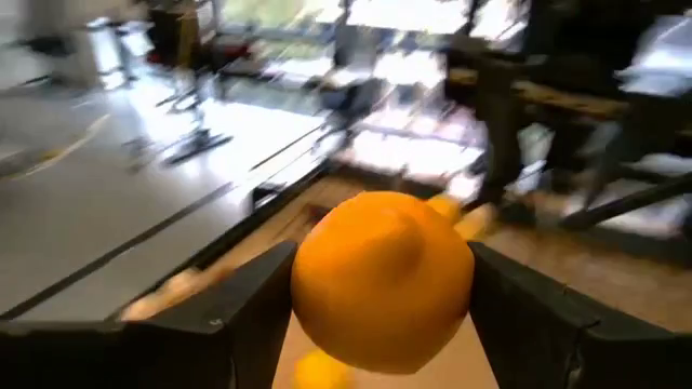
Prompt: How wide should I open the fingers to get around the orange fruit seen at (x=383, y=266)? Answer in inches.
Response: 1.8

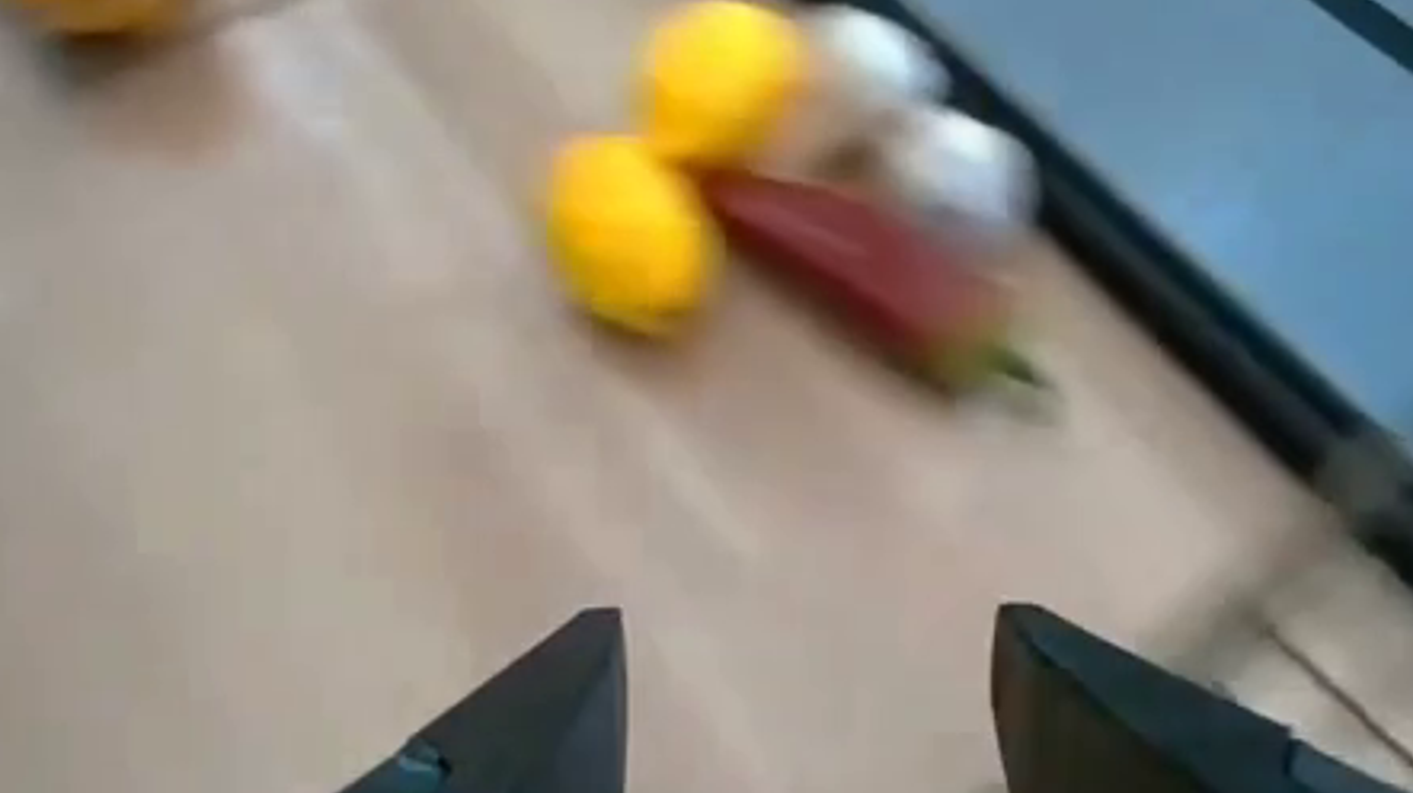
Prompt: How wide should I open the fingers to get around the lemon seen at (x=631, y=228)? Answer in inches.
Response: 2.6

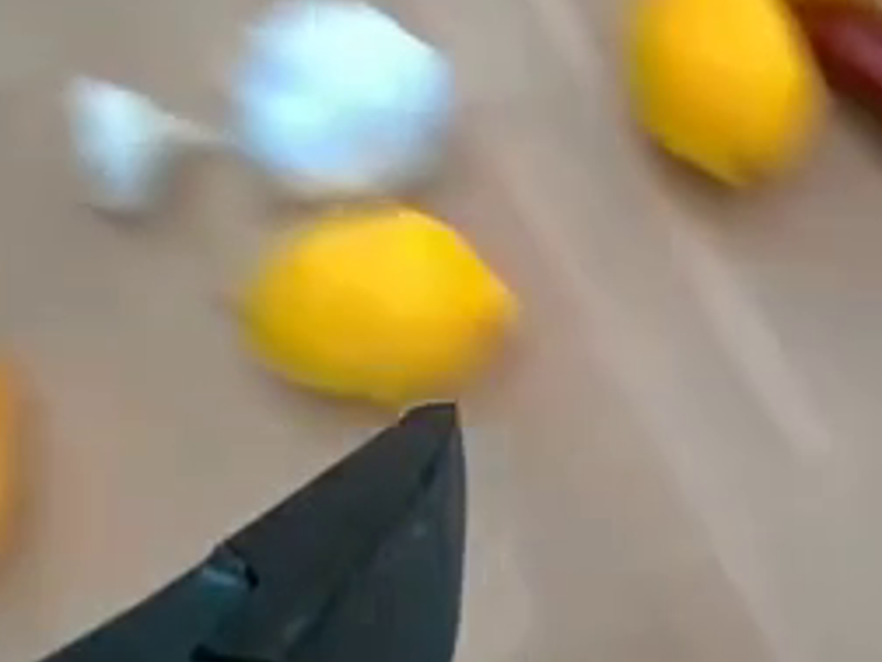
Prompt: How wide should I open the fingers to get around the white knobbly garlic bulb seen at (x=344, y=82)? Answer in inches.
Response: 2.4

